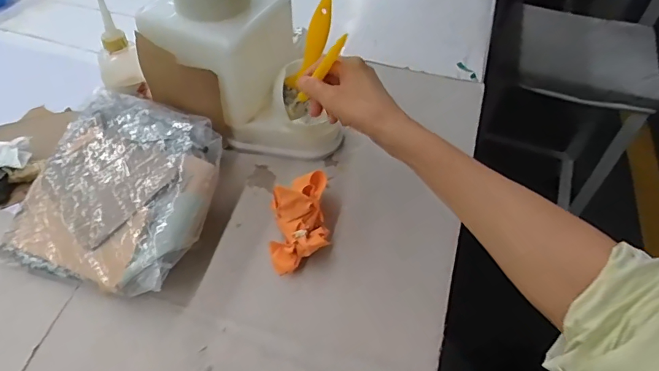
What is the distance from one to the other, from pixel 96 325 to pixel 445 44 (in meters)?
0.64

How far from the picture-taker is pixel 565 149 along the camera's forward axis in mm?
1482

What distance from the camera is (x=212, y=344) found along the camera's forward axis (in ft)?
1.38

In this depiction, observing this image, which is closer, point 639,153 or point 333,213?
point 333,213

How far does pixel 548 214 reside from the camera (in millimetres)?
374

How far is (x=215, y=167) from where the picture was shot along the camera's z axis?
1.622 ft

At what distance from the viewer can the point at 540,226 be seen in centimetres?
37.4

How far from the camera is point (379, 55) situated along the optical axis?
2.453 feet

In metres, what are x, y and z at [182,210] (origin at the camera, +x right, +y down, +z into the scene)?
(-0.152, 0.025, 0.456)

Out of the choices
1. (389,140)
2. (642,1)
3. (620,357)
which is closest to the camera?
(620,357)

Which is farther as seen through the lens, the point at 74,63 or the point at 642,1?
the point at 642,1

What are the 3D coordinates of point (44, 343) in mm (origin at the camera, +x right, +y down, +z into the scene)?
(-274, 152, 418)

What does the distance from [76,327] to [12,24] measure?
632 mm

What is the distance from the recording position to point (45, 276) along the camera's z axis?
0.45 metres

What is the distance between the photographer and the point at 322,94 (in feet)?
1.48

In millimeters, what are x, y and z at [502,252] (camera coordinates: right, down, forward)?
(137, 53, 389)

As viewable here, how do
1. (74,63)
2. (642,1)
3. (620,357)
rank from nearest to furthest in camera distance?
(620,357)
(74,63)
(642,1)

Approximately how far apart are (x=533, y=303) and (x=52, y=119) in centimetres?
61.3

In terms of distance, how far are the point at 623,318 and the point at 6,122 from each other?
0.72 metres

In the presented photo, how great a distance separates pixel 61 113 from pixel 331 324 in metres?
0.47

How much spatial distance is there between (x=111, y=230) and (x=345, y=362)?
10.24 inches

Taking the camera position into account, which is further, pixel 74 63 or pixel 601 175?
pixel 601 175

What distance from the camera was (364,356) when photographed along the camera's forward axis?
0.43 meters
